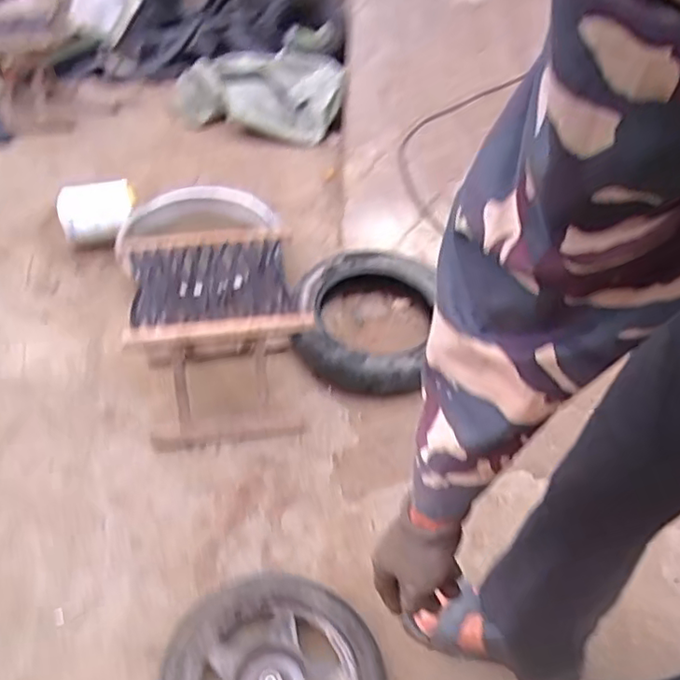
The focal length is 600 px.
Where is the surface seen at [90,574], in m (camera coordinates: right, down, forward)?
(-0.448, 0.420, 0.968)

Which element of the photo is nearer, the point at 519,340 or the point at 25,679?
the point at 519,340

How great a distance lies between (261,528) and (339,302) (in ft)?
1.93

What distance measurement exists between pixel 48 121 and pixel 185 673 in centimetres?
182.9

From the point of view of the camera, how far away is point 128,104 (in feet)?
6.59

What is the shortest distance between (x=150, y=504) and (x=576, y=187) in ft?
3.14

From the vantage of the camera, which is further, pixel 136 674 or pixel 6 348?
pixel 6 348

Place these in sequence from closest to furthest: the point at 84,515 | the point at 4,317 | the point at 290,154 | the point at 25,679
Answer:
the point at 25,679, the point at 84,515, the point at 4,317, the point at 290,154

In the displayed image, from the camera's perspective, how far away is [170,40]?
2287 millimetres

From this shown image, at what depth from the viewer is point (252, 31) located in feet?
7.44

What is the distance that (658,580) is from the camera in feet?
3.39

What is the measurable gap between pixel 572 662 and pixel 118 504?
0.80m

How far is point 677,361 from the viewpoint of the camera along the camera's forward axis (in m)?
0.56

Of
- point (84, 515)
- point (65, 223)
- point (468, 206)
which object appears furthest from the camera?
point (65, 223)

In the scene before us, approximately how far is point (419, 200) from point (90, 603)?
48.68 inches

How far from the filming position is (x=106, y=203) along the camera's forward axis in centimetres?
151.7

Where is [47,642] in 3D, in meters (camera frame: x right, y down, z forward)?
(-0.495, 0.508, 0.881)

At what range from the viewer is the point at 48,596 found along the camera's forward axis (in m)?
0.93

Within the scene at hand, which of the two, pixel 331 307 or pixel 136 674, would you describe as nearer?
pixel 136 674

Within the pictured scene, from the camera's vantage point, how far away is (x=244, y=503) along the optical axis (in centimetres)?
106.4

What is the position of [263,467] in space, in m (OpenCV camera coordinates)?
(-0.150, 0.248, 1.106)

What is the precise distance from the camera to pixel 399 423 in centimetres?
120.2

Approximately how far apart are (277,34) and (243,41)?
160 mm
